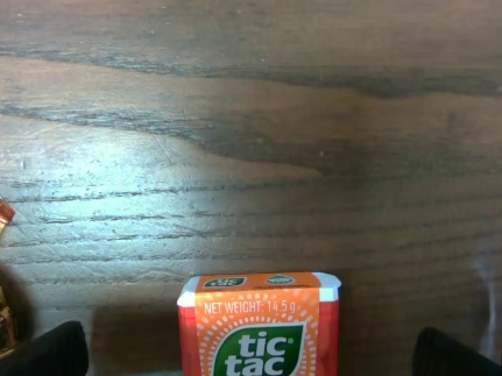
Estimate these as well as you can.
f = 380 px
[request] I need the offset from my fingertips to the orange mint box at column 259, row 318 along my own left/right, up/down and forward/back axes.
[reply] right 0.4cm / up 1.4cm / back 0.3cm
